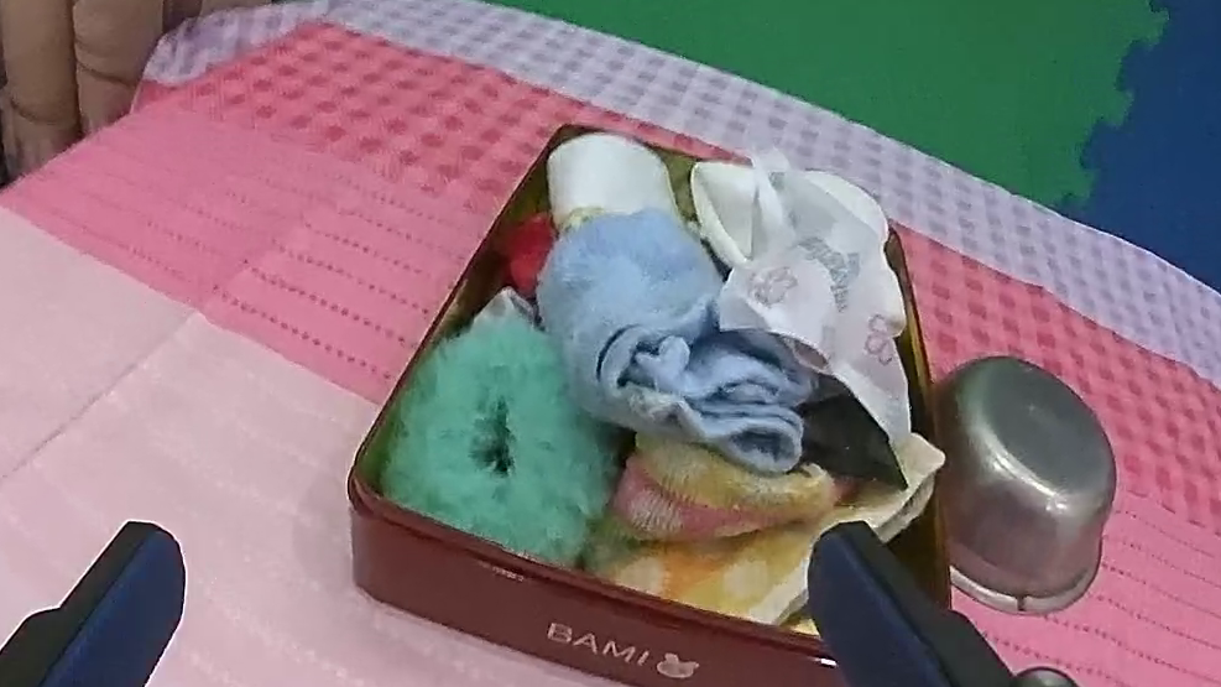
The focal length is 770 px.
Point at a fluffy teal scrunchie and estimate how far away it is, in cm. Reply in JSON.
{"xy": [491, 451], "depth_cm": 22.8}
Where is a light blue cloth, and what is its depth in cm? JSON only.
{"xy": [615, 311], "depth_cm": 20.6}
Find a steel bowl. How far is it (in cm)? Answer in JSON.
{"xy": [1028, 478], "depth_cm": 22.8}
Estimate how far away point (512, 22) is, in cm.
58.1
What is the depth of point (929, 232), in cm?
43.0
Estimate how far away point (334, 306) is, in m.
0.309
